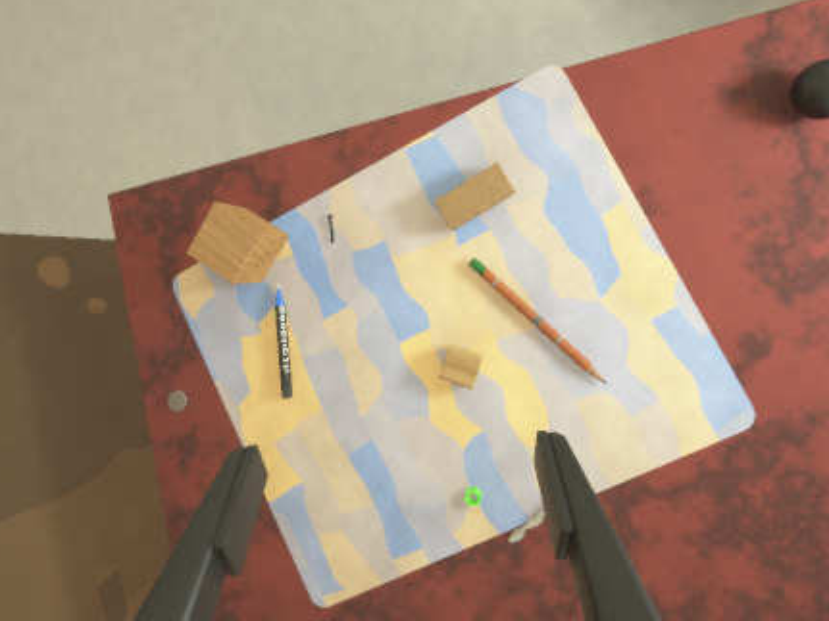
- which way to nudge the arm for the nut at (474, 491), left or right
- right
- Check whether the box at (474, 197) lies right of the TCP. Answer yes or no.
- yes
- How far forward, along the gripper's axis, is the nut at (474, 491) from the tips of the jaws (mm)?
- about 168 millimetres
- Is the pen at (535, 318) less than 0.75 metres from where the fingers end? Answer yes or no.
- yes
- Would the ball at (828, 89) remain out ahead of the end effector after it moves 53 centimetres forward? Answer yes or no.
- no
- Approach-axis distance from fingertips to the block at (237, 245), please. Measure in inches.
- about 10.8 inches
